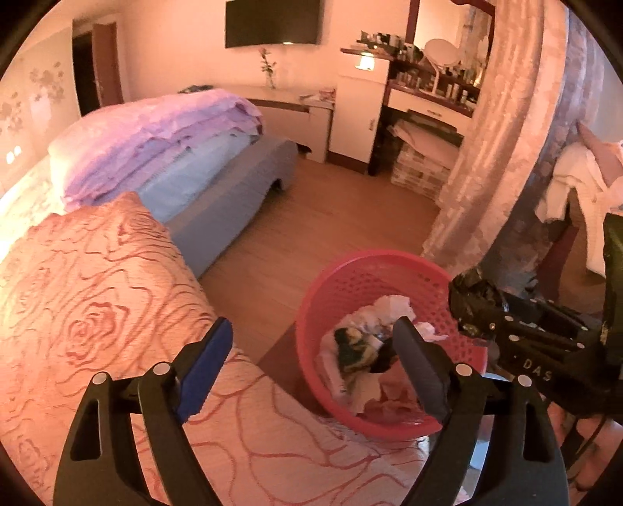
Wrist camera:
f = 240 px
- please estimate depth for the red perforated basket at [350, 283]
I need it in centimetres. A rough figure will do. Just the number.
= 28
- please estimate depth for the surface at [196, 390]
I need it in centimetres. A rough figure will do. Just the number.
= 7
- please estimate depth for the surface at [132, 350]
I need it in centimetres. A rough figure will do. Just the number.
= 13
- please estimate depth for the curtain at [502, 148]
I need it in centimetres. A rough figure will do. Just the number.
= 44
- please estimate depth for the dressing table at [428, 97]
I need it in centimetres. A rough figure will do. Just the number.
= 92
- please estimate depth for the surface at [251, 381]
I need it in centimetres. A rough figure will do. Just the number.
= 13
